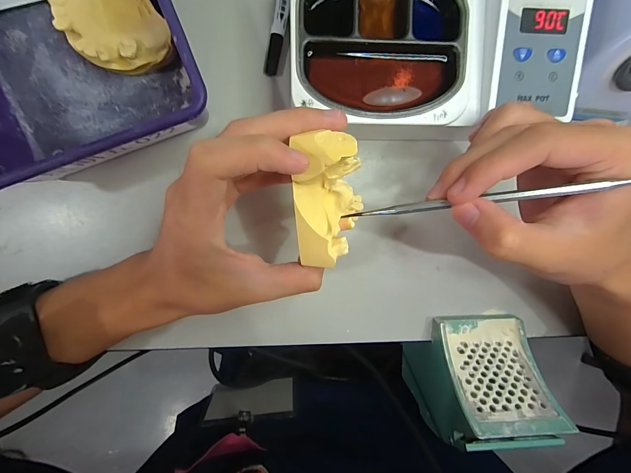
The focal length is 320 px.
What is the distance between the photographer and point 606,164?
0.477 feet

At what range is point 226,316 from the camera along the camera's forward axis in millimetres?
266

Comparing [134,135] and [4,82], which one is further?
[4,82]

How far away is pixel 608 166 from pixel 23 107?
0.366 meters

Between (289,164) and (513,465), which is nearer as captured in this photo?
(289,164)

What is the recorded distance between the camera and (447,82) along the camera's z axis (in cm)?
21.4

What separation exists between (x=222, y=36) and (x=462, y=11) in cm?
16.6

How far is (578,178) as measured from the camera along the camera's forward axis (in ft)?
0.519

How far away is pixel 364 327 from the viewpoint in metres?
0.274

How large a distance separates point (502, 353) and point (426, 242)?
11.1cm

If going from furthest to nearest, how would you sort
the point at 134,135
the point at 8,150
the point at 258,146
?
the point at 8,150, the point at 134,135, the point at 258,146

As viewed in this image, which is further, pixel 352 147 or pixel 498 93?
pixel 498 93

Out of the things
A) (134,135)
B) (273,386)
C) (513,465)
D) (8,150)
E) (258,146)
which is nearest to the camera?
(258,146)

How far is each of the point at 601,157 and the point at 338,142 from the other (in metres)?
0.119

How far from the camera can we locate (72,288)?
0.210 meters

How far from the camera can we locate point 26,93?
233 millimetres

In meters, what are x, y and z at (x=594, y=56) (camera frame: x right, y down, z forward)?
(0.182, -0.118, 0.207)

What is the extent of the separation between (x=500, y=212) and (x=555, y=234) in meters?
0.030

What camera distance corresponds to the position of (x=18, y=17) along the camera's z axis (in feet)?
0.743

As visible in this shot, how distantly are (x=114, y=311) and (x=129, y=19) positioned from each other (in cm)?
20.1

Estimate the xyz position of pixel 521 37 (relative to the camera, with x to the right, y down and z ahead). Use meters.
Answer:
(0.129, -0.124, 0.198)

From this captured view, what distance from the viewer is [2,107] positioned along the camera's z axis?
0.734ft

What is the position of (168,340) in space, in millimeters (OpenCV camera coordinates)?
(-123, 87, 264)
